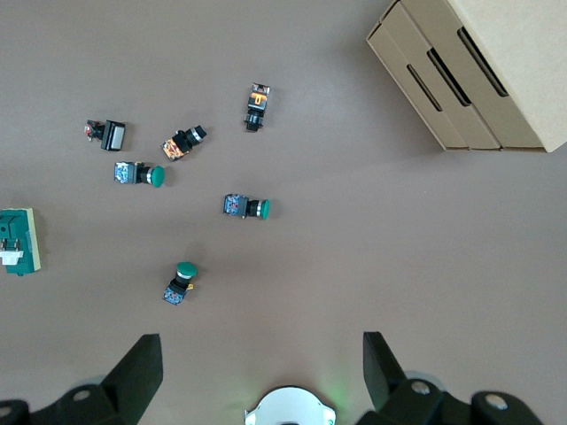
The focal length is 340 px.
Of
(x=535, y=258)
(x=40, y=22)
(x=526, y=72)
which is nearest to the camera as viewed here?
(x=526, y=72)

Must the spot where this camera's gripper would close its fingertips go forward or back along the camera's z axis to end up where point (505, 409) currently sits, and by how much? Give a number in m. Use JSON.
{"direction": "back", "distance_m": 0.072}

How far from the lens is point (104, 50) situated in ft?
1.92

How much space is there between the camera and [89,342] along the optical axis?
0.69 meters

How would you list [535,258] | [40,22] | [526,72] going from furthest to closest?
[535,258] > [40,22] > [526,72]

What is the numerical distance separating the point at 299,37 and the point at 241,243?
0.38 metres

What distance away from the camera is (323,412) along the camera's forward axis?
69.9 centimetres

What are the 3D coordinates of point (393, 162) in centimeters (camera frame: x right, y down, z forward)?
(19.6, -9.3, 62.2)

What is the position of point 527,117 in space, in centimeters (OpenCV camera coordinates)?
(25.9, -10.3, 36.3)

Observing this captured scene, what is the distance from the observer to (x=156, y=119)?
23.88 inches

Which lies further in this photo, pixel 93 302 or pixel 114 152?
pixel 93 302

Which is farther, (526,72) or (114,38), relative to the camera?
(114,38)

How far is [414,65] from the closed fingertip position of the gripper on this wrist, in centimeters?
47.8

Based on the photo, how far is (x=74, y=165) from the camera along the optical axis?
62.1 cm

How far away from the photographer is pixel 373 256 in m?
0.66

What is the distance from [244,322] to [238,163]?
31.4 cm

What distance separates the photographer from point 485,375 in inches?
27.79

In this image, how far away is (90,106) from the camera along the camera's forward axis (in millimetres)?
601

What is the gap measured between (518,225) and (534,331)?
0.23 meters

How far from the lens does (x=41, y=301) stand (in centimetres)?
67.2

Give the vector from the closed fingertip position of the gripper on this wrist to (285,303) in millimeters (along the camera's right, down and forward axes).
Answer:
(11, 116, 510)

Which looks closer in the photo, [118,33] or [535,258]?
[118,33]

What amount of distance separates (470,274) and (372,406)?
1.134ft

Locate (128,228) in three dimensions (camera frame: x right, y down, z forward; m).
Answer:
(-0.296, 0.028, 0.644)

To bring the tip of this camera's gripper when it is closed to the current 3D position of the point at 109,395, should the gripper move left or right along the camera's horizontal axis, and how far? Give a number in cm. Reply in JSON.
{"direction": "left", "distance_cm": 4.6}

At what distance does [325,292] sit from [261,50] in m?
0.46

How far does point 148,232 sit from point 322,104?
1.310ft
